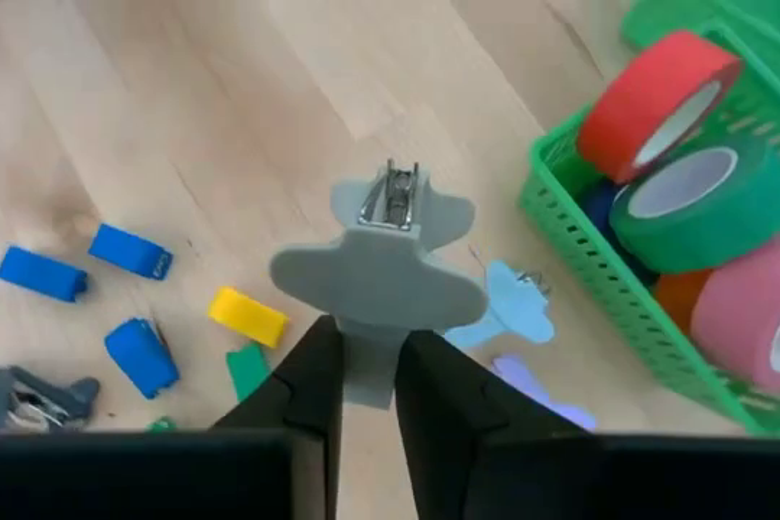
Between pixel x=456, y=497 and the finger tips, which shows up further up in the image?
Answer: the finger tips
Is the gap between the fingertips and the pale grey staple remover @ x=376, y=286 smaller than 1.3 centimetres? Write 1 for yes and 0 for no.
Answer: 0
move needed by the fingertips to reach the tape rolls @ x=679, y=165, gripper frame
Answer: 14.6 centimetres right / 2.3 centimetres up / 11.3 centimetres forward
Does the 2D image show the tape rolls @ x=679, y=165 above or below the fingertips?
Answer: above
